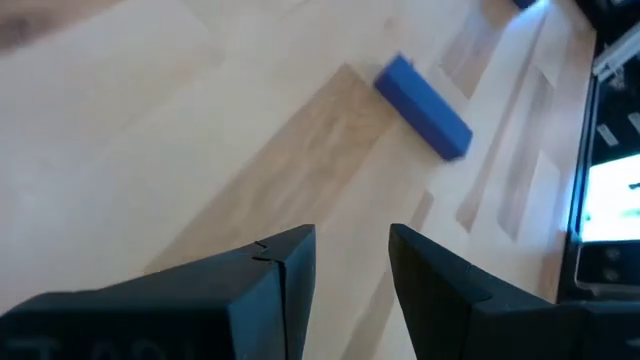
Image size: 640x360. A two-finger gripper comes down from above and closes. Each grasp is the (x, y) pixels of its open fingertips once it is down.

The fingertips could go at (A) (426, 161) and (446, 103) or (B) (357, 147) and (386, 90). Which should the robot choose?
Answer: A

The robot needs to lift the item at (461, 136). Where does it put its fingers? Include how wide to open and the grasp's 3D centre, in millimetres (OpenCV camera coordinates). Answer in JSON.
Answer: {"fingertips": [[410, 56], [421, 165]], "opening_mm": 81, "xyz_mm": [60, -50, 212]}

